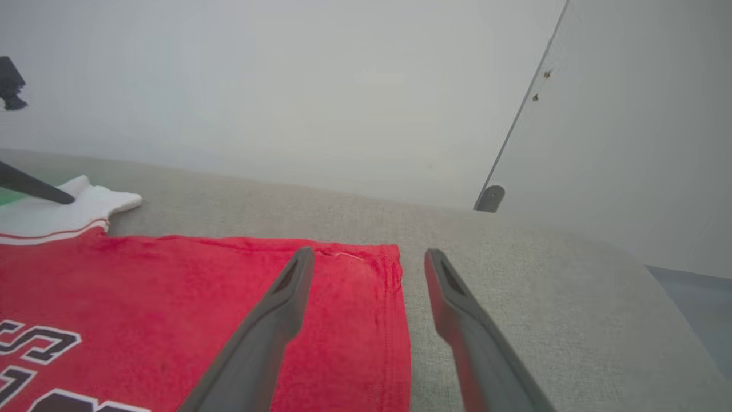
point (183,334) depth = 7.7 inches
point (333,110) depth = 18.7 inches
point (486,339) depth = 2.8 inches
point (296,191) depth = 13.6 inches
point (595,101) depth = 18.3 inches
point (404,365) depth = 7.5 inches
